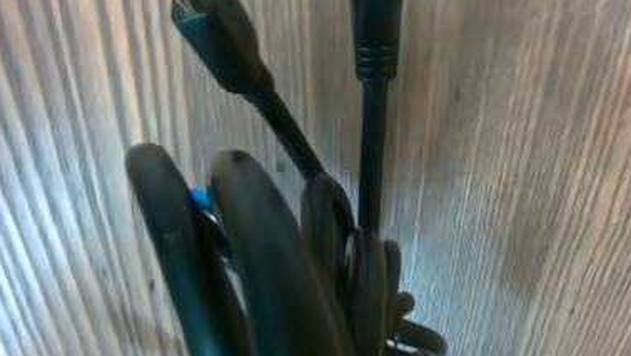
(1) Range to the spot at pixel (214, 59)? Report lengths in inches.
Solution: 3.9 in
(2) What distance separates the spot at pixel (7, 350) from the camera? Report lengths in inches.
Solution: 9.5 in
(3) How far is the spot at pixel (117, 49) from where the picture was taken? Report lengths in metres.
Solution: 0.161 m
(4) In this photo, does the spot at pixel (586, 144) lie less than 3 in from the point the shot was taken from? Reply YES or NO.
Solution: NO
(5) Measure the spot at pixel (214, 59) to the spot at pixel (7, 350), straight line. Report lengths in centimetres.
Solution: 20.9 cm
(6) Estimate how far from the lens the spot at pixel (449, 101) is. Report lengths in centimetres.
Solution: 15.8 cm
